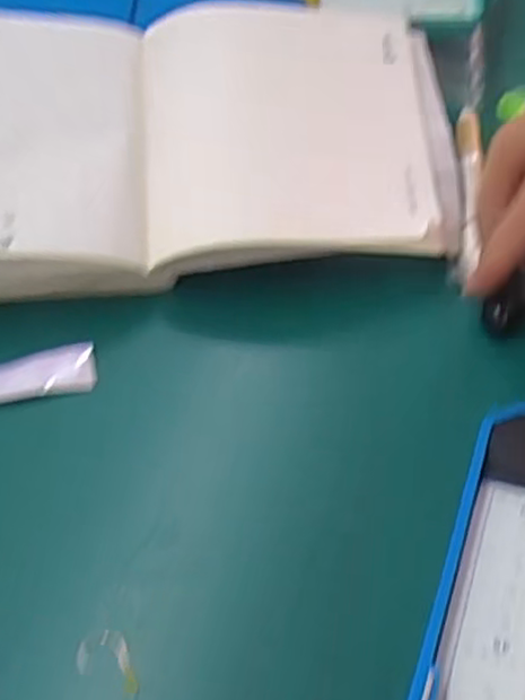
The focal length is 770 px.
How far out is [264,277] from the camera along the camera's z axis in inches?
12.60

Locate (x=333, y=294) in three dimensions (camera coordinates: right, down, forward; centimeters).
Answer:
(3.0, -2.1, 31.5)

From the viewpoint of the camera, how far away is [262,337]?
12.49 inches

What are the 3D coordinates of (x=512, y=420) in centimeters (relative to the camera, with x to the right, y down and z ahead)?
(7.8, 2.3, 23.2)

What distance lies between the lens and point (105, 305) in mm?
316

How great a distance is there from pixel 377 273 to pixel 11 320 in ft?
0.48

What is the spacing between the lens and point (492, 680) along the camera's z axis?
0.583 feet

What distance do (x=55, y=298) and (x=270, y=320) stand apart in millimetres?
84

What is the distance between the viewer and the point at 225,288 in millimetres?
319

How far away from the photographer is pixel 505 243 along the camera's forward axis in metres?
0.26

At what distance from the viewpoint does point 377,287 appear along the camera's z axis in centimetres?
31.1

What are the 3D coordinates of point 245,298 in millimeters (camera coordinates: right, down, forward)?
(-6, -19, 319)

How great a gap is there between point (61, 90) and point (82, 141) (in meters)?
0.02

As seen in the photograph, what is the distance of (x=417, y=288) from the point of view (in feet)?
1.00

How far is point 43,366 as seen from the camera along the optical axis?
0.28 meters
